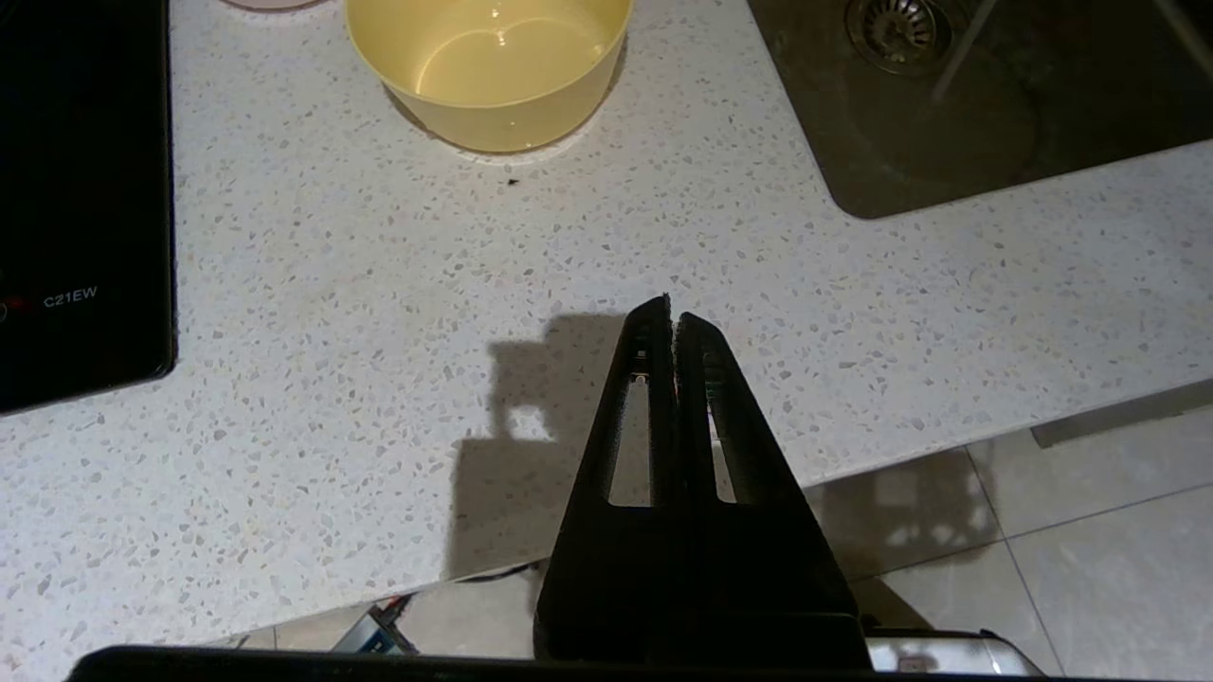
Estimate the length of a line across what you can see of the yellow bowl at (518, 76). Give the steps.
Actual span ≈ 10.1 cm
Edge pixels: (379, 76), (610, 76)
Span in the image = 610 − 379 = 231 px
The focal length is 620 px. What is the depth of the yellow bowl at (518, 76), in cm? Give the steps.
Distance from the camera = focal length × actual span / span in the image = 620 × 10.1 / 231 = 27.1 cm
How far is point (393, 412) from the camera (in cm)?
24.7
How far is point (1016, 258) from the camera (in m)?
0.257
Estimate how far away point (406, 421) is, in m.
0.245
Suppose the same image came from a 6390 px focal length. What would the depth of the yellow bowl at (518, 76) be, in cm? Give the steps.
Distance from the camera = focal length × actual span / span in the image = 6390 × 10.1 / 231 = 279.4 cm
